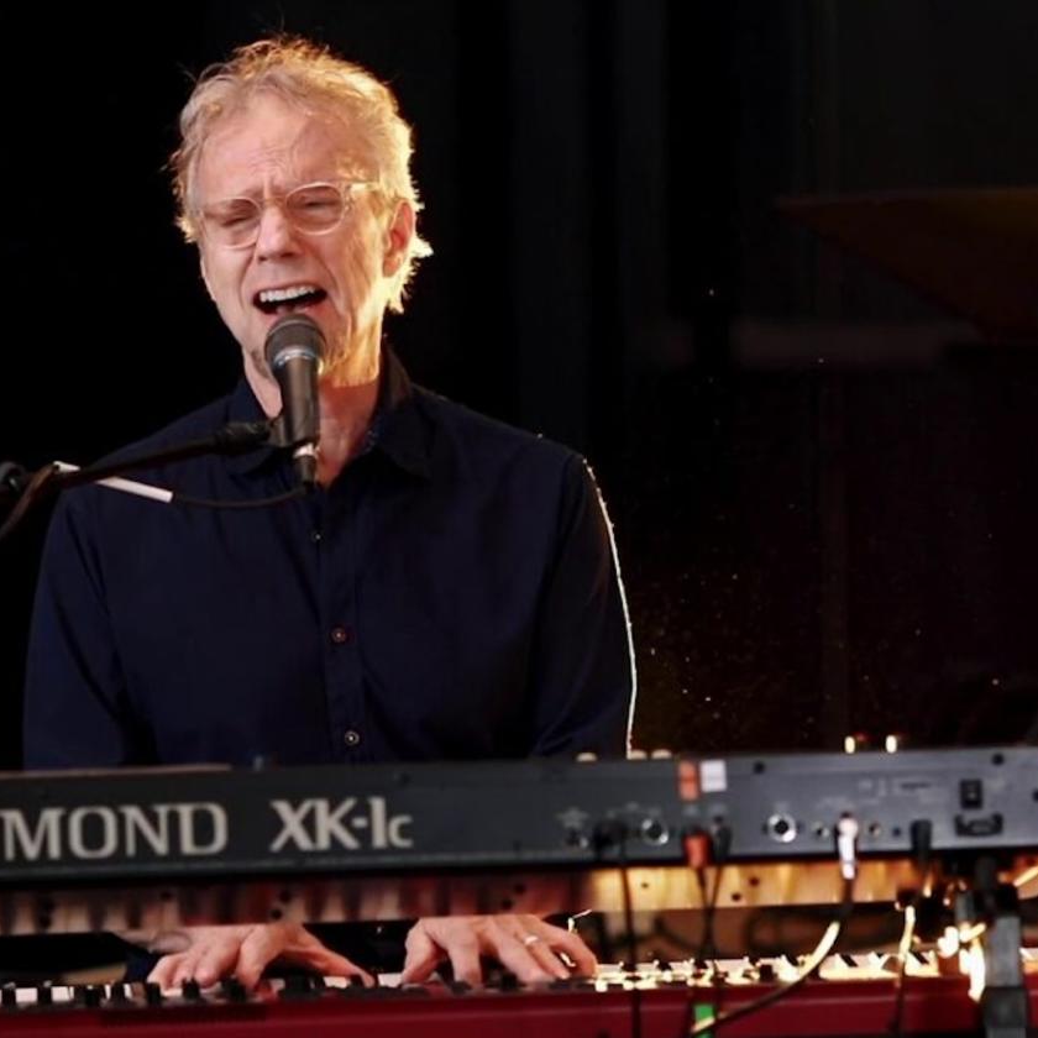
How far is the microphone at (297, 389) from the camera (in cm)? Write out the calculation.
Opposite edges: (302, 314), (302, 485)
Physical size across the view: about 18.2 cm
Size in pixels = 485 - 314 = 171 px
Focal length: about 5520 px
Distance = focal length * physical size / size in pixels = 5520 * 18.2 / 171 = 587.5 cm
